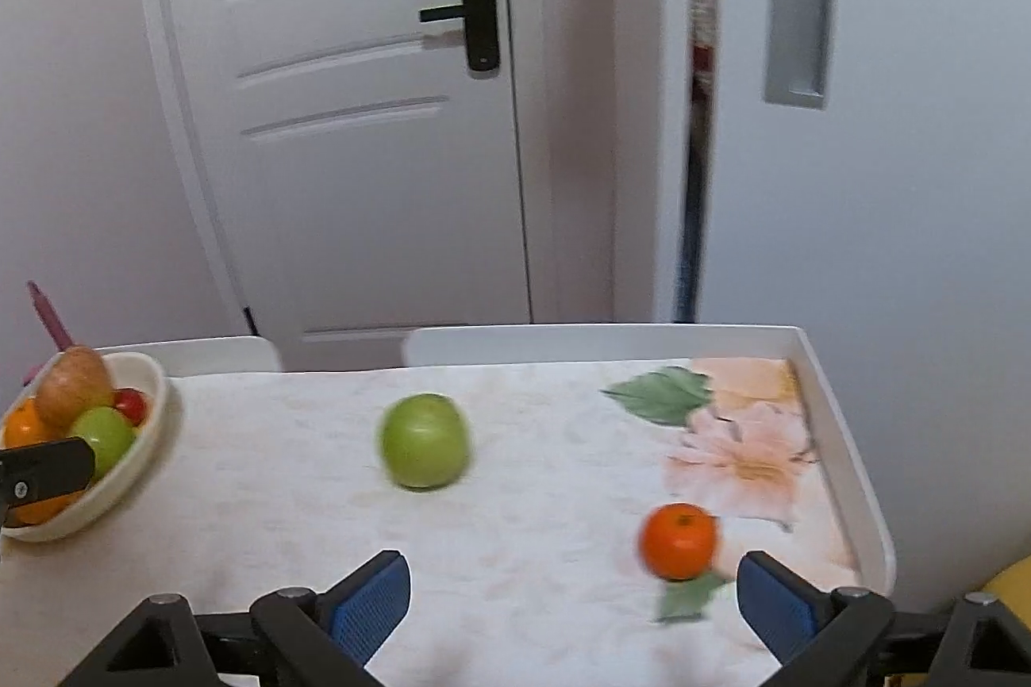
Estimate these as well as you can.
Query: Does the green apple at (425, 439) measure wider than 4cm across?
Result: Yes.
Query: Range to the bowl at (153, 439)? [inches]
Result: 13.5
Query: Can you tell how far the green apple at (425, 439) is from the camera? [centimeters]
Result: 30.9
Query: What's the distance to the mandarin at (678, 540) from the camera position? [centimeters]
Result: 27.1
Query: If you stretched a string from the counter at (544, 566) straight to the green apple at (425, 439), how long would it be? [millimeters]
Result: 92
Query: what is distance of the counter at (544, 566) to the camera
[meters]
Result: 0.292
